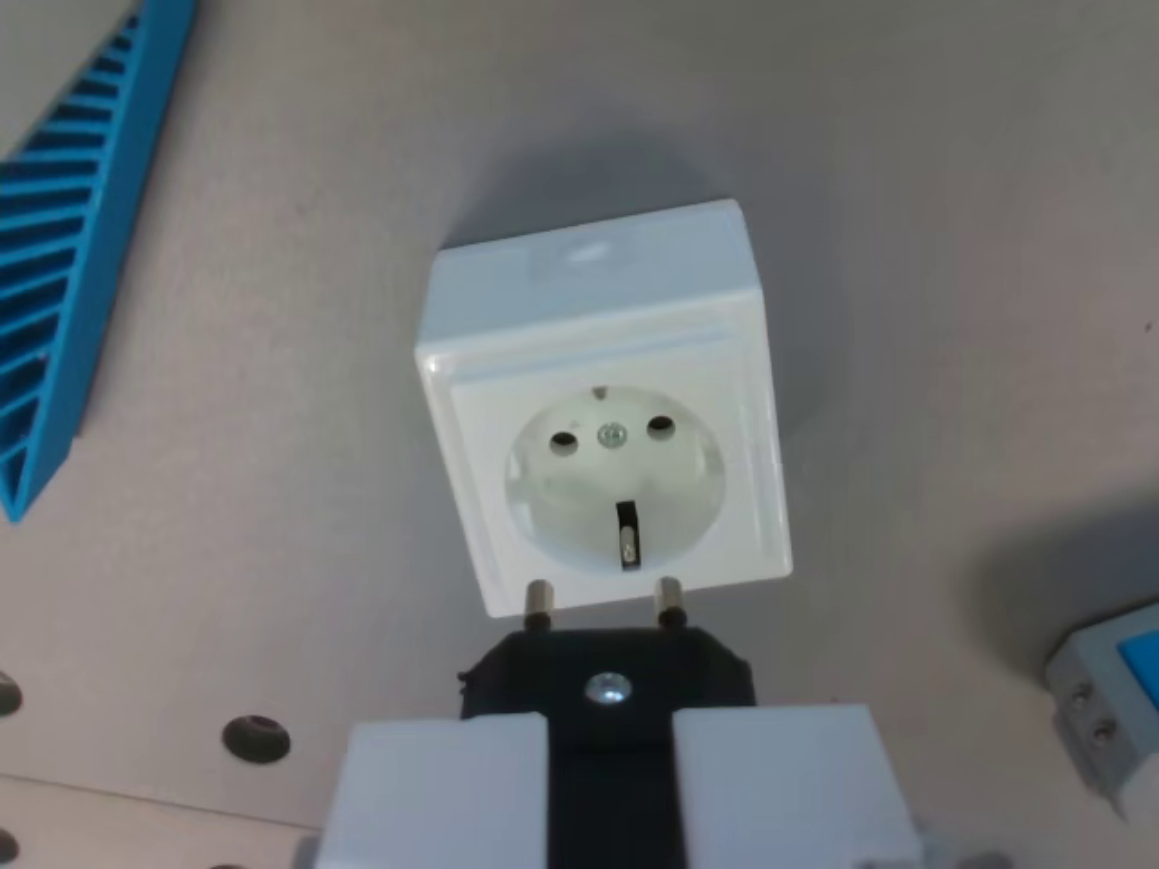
Query: Could you tell me the width of the white socket at pixel <593, 357>? A rough figure will do.
Result: ~2 in
